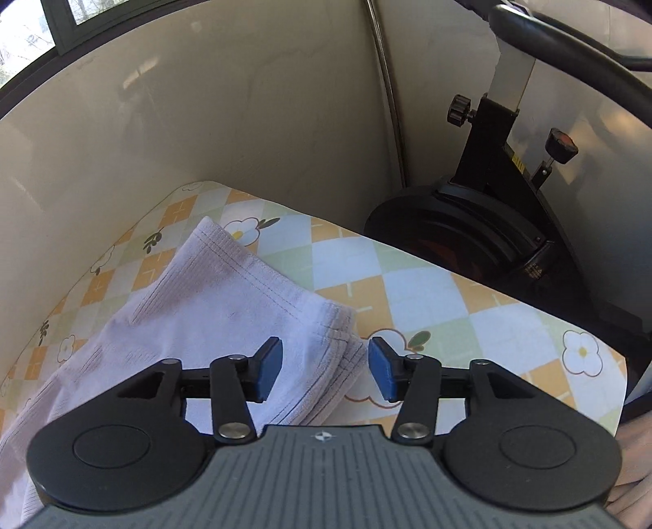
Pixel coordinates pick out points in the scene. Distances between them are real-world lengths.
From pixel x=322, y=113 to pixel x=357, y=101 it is 0.143 m.
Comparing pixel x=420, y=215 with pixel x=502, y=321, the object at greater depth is pixel x=420, y=215.
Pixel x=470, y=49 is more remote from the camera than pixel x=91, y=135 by 0.212 m.
